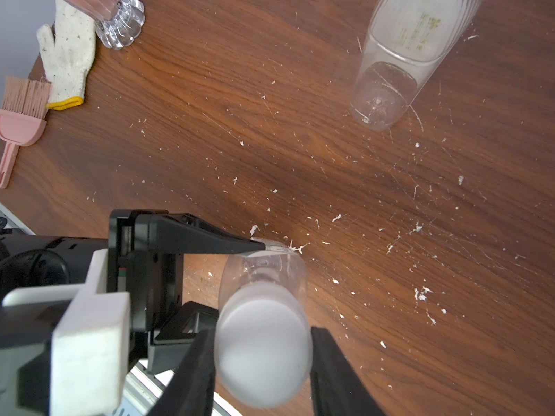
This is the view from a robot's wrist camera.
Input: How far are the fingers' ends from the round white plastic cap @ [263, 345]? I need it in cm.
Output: Approximately 1.3cm.
